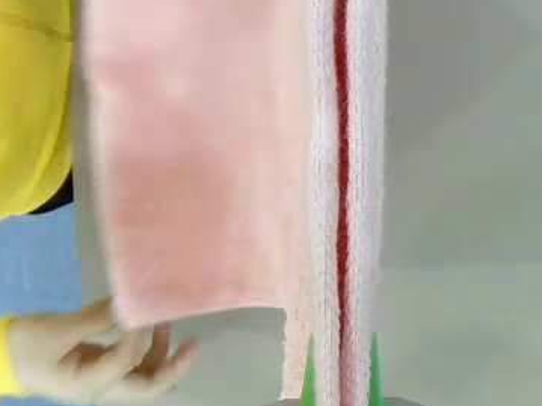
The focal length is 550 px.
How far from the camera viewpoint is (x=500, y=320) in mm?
483

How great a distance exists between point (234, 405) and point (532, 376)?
31.3 centimetres

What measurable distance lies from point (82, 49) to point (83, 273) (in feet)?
0.812

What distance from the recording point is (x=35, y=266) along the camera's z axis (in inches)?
65.85

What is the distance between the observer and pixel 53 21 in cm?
52.8

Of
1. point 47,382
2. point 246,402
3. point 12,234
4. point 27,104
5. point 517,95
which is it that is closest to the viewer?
point 47,382

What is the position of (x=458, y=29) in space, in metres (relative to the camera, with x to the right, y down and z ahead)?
(0.167, -0.160, 0.463)

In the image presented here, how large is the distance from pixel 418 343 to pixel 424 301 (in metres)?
0.044

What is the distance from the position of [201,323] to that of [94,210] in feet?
0.553

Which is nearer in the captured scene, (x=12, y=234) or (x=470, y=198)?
(x=470, y=198)

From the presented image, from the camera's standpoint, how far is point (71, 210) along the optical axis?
1605 mm

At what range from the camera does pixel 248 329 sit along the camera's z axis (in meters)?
0.551

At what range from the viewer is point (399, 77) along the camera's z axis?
0.482 metres

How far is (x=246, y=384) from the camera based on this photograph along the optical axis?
55.9 cm

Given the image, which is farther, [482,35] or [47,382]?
[482,35]

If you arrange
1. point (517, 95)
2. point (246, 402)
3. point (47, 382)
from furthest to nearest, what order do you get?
1. point (246, 402)
2. point (517, 95)
3. point (47, 382)

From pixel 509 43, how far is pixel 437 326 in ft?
0.910

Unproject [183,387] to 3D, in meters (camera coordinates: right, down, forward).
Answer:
(-0.100, 0.201, 0.579)

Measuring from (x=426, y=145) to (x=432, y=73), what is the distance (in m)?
0.067

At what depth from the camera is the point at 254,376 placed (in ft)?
1.822

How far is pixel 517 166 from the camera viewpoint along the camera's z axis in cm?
46.3

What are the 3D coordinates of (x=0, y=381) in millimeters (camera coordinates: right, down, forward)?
(-223, 140, 393)

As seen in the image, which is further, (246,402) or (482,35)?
(246,402)
